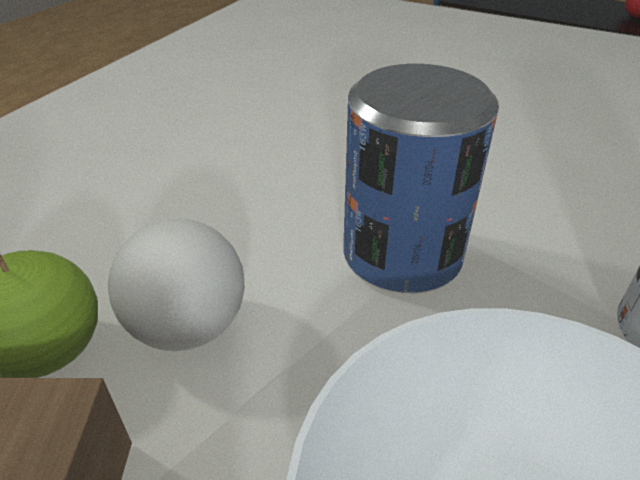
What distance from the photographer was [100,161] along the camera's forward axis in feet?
1.392

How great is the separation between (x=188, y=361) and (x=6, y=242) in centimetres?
16.6

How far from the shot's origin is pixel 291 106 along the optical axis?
0.494 metres

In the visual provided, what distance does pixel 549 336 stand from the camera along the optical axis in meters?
0.245

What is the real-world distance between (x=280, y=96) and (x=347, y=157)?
0.813 ft

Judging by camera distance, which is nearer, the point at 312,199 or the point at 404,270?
the point at 404,270

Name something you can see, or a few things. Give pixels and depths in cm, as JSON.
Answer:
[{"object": "ball", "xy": [176, 284], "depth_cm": 24.2}]

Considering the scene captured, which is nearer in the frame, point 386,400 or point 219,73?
point 386,400

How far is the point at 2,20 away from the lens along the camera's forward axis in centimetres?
246.3

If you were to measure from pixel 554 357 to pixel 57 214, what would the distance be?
0.323 metres

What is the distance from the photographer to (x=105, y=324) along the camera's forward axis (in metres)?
0.298

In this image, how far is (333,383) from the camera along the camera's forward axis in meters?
0.219

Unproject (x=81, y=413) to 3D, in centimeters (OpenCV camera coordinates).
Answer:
(-8.8, 6.4, 19.9)

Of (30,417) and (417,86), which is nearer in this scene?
(30,417)

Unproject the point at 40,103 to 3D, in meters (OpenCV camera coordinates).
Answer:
(-0.260, -0.127, 0.501)

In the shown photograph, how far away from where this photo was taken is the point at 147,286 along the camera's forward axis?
0.241m

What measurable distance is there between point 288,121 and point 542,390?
12.32 inches

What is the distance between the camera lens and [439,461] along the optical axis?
0.231 metres
